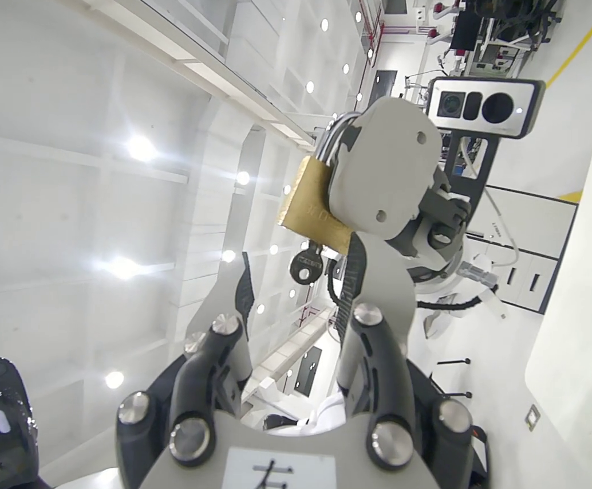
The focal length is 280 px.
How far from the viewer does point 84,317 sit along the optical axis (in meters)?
3.015

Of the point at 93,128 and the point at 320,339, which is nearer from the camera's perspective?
the point at 93,128

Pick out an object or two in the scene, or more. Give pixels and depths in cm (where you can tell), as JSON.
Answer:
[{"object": "padlock", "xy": [307, 205], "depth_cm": 14.3}, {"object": "small silver key", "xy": [307, 266]}]

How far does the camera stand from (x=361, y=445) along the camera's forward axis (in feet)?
0.208

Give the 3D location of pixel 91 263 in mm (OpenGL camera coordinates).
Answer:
(-2340, -204, -2887)

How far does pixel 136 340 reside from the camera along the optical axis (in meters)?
3.804

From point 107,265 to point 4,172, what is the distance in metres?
1.373

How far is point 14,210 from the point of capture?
7.099 ft

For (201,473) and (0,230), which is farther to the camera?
(0,230)

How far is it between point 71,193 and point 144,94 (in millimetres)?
1362

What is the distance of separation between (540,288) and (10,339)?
14.788 ft

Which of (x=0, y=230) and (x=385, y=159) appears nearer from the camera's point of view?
(x=385, y=159)

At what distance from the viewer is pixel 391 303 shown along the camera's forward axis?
0.100 meters

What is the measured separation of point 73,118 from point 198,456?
11.134ft

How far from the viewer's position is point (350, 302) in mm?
101

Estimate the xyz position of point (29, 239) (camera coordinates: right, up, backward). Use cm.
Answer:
(-255.6, 5.5, -231.7)

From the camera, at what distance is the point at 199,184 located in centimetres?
372.9

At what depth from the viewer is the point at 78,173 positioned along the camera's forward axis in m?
2.577
